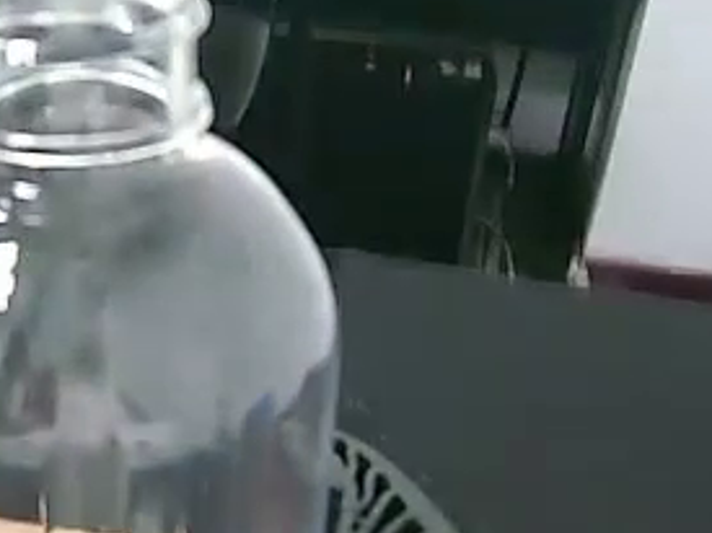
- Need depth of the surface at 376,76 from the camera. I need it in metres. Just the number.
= 1.71
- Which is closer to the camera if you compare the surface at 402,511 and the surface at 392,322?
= surface at 402,511
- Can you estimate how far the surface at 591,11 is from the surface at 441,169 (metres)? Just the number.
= 0.30
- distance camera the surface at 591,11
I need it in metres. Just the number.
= 1.74
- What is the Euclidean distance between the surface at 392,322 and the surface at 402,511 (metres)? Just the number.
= 0.30
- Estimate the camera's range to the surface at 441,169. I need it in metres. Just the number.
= 1.78
